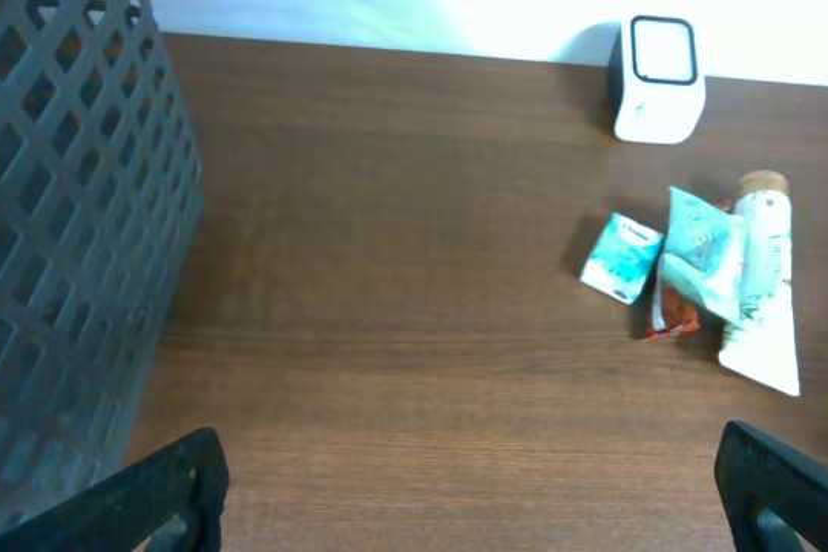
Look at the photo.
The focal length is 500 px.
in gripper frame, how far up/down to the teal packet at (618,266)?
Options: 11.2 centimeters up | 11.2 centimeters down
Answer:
11.2 centimeters down
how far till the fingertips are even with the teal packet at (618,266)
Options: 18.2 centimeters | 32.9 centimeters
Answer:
32.9 centimeters
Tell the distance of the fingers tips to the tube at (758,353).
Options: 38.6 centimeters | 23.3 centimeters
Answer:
38.6 centimeters
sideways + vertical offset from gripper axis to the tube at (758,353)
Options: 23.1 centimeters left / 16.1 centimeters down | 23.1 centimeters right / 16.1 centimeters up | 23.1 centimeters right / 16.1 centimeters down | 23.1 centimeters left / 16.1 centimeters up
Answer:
23.1 centimeters right / 16.1 centimeters down
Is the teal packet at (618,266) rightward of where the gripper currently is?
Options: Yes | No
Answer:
Yes
